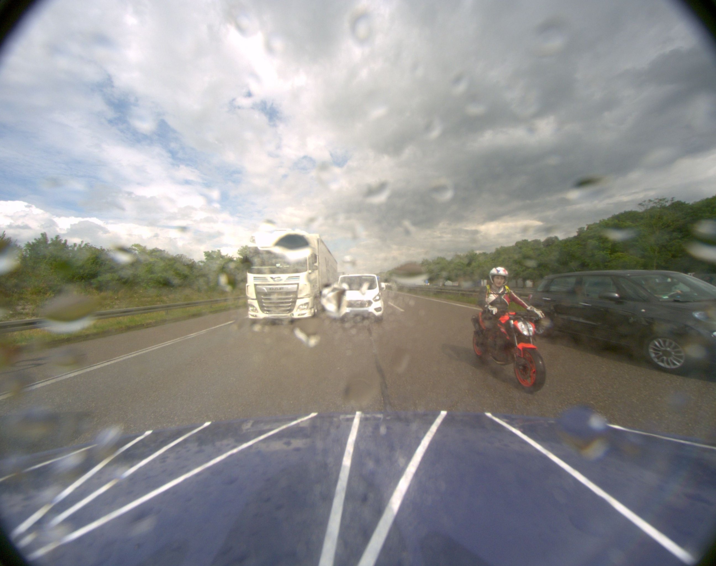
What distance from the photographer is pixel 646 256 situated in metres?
38.5

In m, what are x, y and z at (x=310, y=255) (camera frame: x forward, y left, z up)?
(10.43, 2.02, 1.27)

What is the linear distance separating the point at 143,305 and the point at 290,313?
52.1 feet

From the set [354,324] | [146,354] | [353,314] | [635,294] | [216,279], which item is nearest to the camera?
[635,294]

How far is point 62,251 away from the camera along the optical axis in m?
16.2

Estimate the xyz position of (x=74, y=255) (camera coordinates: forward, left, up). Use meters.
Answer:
(17.09, 19.40, 2.08)

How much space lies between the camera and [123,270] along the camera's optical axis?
1899cm

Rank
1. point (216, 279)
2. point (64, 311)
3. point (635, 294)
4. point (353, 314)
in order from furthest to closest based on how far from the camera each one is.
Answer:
point (216, 279) → point (64, 311) → point (353, 314) → point (635, 294)

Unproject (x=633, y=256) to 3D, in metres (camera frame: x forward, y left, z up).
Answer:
(36.17, -39.39, 4.22)

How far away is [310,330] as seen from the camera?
9.29 metres

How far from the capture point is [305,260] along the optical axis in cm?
1164

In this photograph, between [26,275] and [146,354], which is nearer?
[146,354]

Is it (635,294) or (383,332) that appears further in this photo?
(383,332)

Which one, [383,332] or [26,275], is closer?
[383,332]

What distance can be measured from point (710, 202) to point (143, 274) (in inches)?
3383

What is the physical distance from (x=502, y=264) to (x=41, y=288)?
230 ft

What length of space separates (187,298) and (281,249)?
63.5 feet

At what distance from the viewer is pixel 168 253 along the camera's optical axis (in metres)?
26.2

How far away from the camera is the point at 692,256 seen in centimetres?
4930

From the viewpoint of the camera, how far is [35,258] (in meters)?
15.2

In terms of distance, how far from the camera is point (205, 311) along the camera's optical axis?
16095 millimetres

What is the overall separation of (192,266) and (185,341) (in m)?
25.2

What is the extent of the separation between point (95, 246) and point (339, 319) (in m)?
22.4
